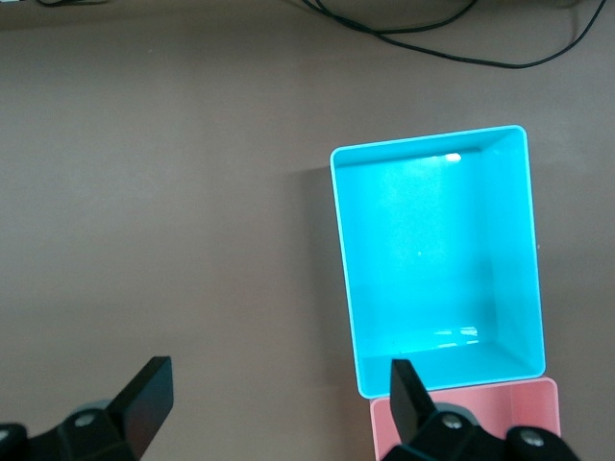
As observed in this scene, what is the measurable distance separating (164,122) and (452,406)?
24.06 inches

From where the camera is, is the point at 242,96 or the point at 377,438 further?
the point at 242,96

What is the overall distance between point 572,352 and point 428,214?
0.313 meters

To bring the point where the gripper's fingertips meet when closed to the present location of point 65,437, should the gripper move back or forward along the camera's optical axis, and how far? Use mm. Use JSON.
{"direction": "back", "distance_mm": 65}

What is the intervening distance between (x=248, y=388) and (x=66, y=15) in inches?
24.34

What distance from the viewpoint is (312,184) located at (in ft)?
1.818

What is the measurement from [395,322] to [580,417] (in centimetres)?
32.9

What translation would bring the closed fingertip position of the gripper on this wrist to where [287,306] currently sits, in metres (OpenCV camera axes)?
(-0.023, 0.054, 0.401)

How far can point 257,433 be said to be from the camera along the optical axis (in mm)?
577

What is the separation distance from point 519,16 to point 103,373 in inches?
32.47

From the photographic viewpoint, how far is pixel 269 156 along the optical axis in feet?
1.810

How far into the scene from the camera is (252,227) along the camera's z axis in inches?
21.96

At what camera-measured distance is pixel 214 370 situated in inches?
22.48

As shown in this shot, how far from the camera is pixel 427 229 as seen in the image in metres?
0.556

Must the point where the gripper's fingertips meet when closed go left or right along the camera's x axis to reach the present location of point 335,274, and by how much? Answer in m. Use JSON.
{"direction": "right", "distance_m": 0.050}

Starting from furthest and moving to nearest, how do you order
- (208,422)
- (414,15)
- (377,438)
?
(208,422) → (414,15) → (377,438)

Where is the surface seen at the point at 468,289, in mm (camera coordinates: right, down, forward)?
(241, 87, 562)

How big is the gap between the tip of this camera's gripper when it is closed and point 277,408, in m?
0.465

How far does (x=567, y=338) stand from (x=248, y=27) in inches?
26.50

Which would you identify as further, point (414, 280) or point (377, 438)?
point (414, 280)

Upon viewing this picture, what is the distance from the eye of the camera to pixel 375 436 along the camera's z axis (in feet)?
1.620

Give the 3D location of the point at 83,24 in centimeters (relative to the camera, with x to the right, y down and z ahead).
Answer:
(-33.3, -30.5, 54.1)

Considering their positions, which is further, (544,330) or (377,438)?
(544,330)

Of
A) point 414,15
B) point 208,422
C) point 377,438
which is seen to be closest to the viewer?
point 377,438

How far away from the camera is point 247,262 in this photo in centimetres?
56.1

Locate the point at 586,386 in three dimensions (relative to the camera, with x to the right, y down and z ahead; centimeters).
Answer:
(42.9, 24.0, 57.1)

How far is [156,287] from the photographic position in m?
0.564
